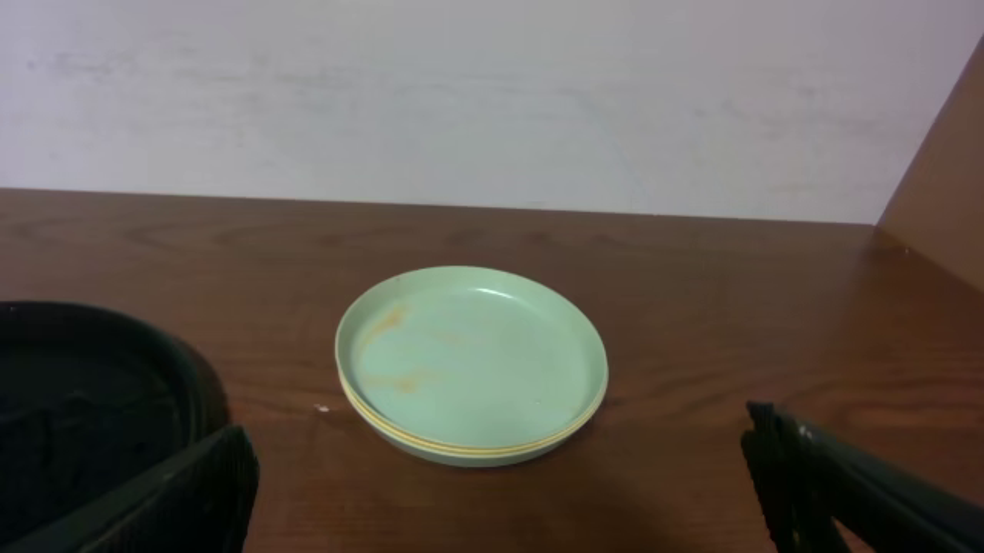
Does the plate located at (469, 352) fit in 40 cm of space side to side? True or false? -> True.
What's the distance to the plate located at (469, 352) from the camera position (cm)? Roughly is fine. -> 36 cm.
